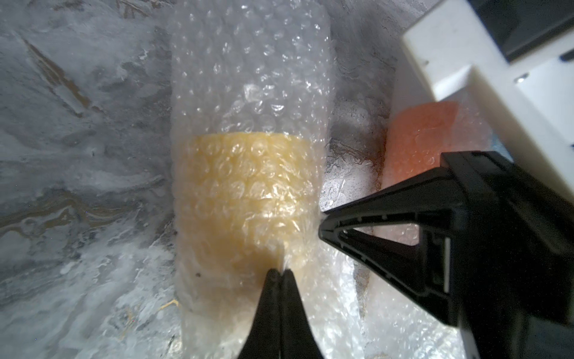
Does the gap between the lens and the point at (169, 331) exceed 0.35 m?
no
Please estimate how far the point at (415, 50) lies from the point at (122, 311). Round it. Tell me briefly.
Just about 0.22 m.
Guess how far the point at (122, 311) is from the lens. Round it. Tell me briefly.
Its depth is about 0.13 m.
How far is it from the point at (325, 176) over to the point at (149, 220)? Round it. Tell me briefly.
0.16 m or so.
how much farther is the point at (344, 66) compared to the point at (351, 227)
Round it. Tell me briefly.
It's 0.13 m farther away.
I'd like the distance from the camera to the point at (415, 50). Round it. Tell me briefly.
Looks like 0.08 m.
